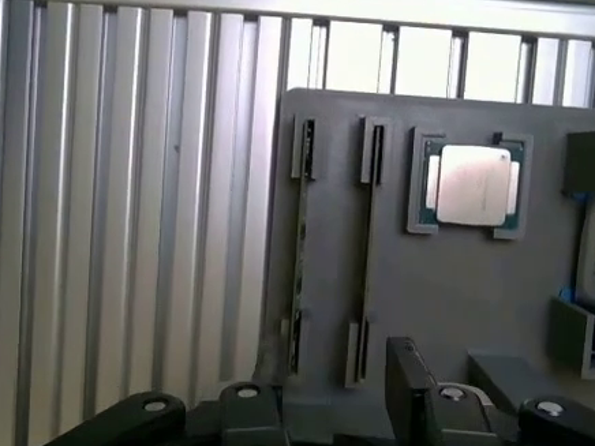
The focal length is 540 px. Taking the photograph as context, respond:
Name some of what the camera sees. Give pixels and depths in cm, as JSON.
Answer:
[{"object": "ram", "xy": [298, 253], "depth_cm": 29.3}]

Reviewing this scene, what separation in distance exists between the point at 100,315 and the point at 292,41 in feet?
0.64

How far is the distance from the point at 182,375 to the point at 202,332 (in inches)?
1.14

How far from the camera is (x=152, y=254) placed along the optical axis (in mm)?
315

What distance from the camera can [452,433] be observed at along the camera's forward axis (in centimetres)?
9.2

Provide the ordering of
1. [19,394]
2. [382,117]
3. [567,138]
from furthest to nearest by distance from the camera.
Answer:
[19,394], [567,138], [382,117]

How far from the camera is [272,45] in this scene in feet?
1.00

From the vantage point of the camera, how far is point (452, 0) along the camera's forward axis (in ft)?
0.99

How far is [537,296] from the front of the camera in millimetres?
309

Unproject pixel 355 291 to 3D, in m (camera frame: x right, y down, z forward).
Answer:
(0.033, 0.039, 0.308)

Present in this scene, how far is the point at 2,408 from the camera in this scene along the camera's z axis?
321 mm

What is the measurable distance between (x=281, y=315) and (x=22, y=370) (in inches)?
6.27

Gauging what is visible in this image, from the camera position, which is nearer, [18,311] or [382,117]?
[382,117]

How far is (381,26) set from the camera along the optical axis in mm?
303

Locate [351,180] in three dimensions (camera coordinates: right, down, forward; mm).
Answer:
(30, -24, 303)

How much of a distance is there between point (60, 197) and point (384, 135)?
0.620ft

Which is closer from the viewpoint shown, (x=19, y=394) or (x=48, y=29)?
(x=48, y=29)

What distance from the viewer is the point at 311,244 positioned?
30.6cm
